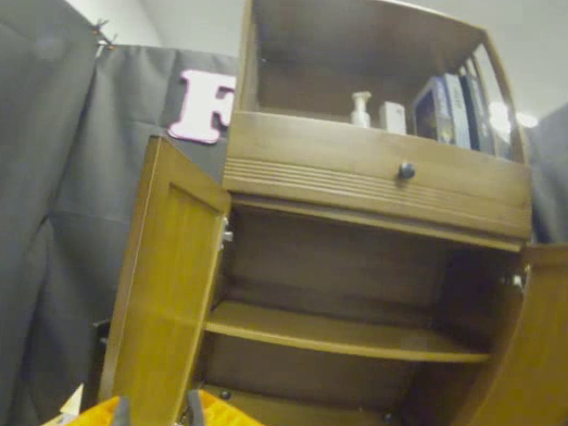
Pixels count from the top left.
A string stretched from the spot at (235, 130) to the spot at (295, 193) would measure 159 millimetres.
A string stretched from the spot at (28, 80) to the spot at (295, 111) would measure 824 millimetres.
A string stretched from the spot at (404, 402) to the spot at (341, 385) would measure 203 millimetres.
The distance from the camera to the spot at (295, 193) comes out to 555 millimetres.
From the viewpoint of this photo, the spot at (235, 130) is 575 millimetres away.
From where the picture was taken, the spot at (341, 385) is about 835 millimetres away.
Out of the spot at (295, 111) and the spot at (404, 402), closest to the camera is the spot at (404, 402).
The spot at (28, 80) has a depth from the camera of 779 millimetres.
